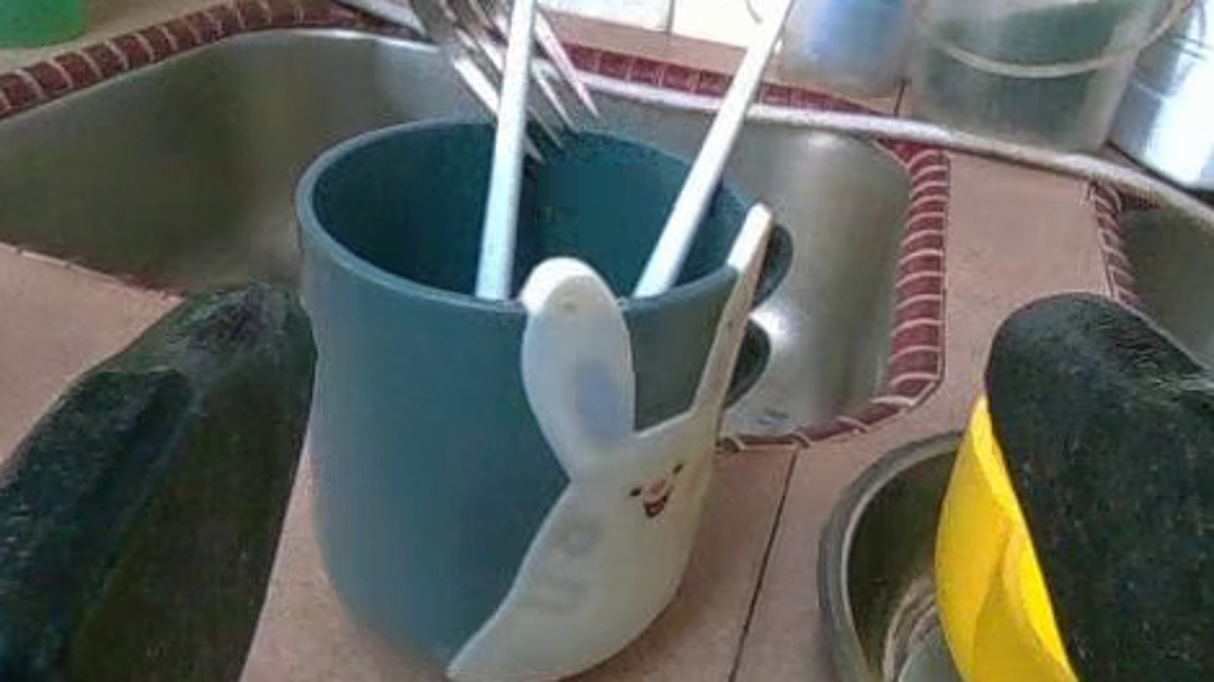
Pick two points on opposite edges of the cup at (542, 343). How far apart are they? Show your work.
True size ≈ 11.1 cm
Edges: (542, 151), (542, 680)
Apparent size = 680 − 151 = 529 px
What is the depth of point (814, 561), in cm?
25.5
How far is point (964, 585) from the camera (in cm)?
18.0
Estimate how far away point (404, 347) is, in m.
0.162
